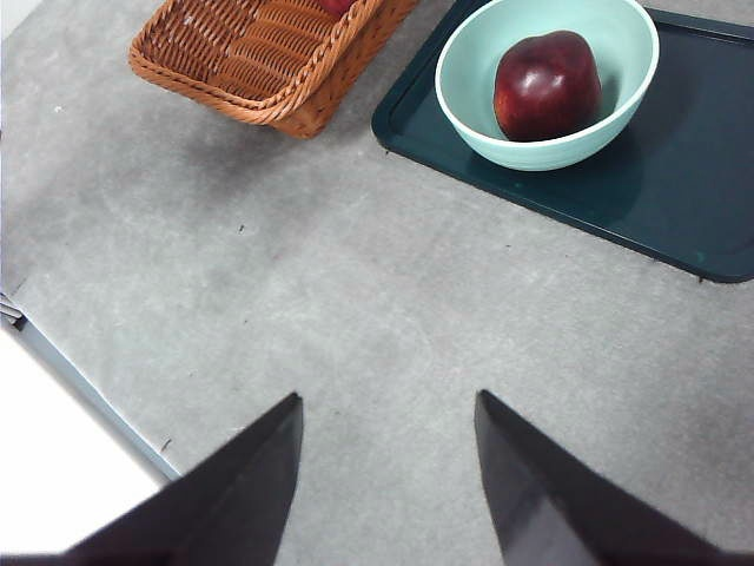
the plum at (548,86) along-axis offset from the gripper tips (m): 0.207
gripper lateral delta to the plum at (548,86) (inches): right: 3.5
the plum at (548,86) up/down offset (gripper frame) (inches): up: 2.6
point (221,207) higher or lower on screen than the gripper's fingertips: higher
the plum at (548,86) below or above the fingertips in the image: above
